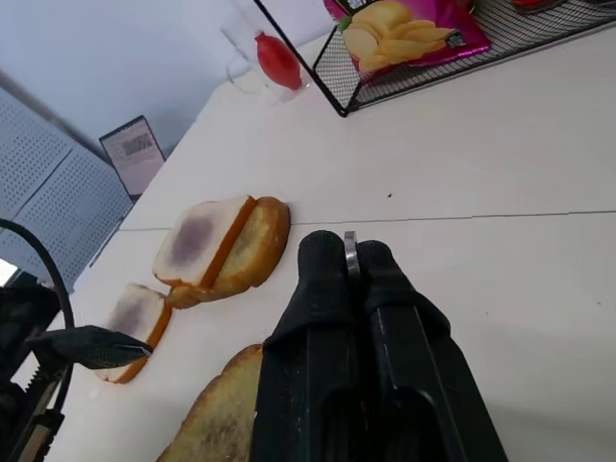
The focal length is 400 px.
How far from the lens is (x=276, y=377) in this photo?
2.47 inches

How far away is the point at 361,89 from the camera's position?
0.47m

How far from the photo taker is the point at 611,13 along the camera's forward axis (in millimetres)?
297

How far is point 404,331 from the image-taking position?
6.5 cm

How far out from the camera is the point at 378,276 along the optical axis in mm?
81

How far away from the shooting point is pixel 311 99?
0.56m

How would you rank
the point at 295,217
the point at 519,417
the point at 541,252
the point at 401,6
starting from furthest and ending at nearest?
the point at 295,217
the point at 401,6
the point at 541,252
the point at 519,417

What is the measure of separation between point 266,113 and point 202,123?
244 millimetres

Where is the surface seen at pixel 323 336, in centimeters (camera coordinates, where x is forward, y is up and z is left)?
(6.4, -1.7, -0.2)

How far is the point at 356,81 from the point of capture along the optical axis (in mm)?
484

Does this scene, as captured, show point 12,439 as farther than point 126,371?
No

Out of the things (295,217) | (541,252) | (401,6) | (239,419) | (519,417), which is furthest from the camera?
(295,217)

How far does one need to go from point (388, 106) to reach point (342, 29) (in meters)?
0.09

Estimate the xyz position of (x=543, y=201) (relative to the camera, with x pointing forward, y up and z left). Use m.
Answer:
(0.248, 0.019, -0.148)

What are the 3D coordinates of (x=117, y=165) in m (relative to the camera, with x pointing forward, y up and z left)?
(1.280, 0.211, 0.619)

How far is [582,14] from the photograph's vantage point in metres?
0.32

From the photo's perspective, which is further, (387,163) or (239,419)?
(387,163)

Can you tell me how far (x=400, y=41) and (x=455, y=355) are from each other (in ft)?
1.21

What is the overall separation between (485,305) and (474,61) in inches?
9.73

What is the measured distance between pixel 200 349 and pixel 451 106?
327mm

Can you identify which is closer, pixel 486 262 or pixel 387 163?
pixel 486 262

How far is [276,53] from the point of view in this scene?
0.56 meters

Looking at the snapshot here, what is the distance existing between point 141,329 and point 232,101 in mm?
497
